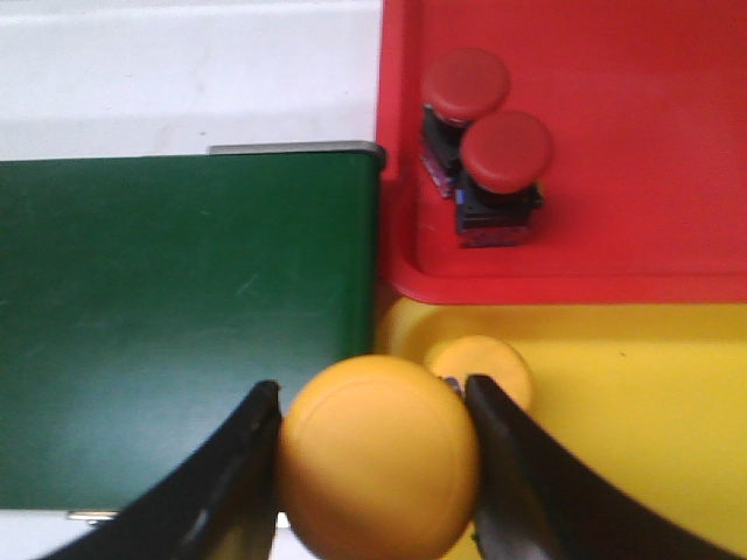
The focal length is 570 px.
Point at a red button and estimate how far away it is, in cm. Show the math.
Pixel: (465, 82)
Endpoints: (423, 85), (509, 85)
Size in pixels = 509 - 423 = 86 px
True size ≈ 3.8 cm
Distance = focal length · true size / size in pixels = 570 · 3.8 / 86 = 25.2 cm
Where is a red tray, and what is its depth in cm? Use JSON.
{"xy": [636, 84], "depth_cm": 33.8}
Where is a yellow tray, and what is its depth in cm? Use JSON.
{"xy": [642, 384], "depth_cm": 27.5}
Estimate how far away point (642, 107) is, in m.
0.332
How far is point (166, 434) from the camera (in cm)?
21.8
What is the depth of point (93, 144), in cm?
35.6
